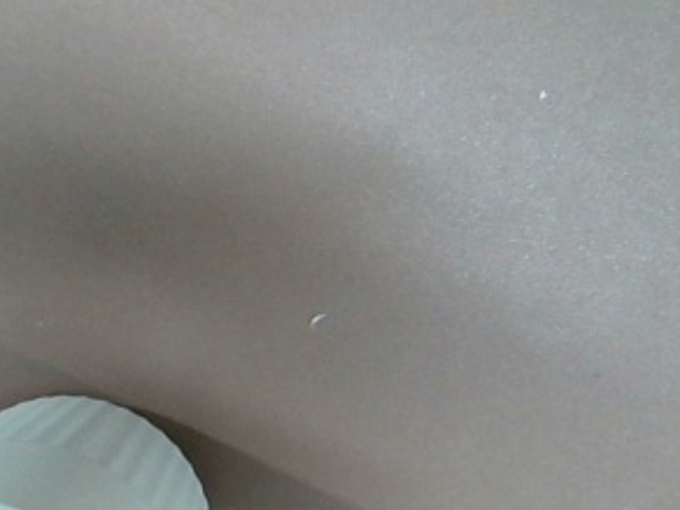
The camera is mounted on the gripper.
Prompt: Camera-to-pixel 255,245 range?
Response: around 23.8 cm

Prompt: How far off is pixel 234,313 from whoever took this picture?
Response: around 24.0 cm

Prompt: Please report the distance between the lens and pixel 604,252.
Response: around 23.9 cm

Prompt: I'm checking: pixel 520,385 further than 20 cm from the camera? Reply YES or NO.
Response: YES

Prompt: Tell me if pixel 404,445 is nearer to the camera than 50 cm. Reply YES or NO.
Response: YES

Prompt: How far into the scene is pixel 345,47, counting from the camera?
Response: around 23.4 cm

